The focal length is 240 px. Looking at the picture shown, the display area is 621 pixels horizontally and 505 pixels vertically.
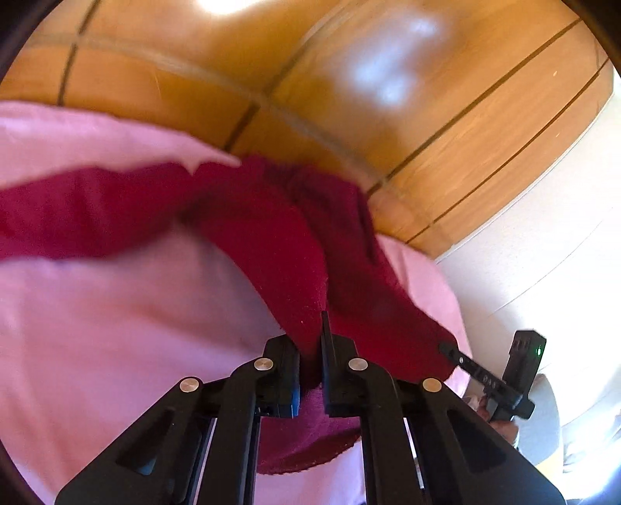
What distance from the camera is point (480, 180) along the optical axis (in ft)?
2.223

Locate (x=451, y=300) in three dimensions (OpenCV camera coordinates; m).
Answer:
(0.614, 0.163, 0.913)

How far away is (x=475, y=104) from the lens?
1.359 feet

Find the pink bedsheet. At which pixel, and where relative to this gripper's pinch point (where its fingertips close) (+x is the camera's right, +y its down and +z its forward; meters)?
(117, 330), offset (-0.172, 0.026, 0.025)

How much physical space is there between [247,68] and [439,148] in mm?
520

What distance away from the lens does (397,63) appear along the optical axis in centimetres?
32.8

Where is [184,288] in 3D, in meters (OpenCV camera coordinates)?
(-0.132, 0.026, 0.225)

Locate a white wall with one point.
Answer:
(543,252)

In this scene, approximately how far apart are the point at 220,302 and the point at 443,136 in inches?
25.13

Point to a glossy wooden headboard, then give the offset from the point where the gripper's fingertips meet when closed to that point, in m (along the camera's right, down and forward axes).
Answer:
[311, 77], offset (0.000, -0.367, 0.209)

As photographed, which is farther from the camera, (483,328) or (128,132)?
(483,328)

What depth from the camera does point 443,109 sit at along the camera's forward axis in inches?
16.97

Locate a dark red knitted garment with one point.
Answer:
(272, 241)

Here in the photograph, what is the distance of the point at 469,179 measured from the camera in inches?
26.18

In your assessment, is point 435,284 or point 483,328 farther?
point 483,328

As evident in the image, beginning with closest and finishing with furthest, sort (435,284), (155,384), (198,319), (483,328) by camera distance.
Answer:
(155,384)
(198,319)
(435,284)
(483,328)

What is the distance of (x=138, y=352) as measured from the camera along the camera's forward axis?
0.161 m

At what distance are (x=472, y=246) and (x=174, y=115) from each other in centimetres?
126.9

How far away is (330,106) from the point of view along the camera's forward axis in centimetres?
39.9

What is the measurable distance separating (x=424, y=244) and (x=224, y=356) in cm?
96.9

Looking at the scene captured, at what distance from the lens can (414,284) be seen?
68.2 cm
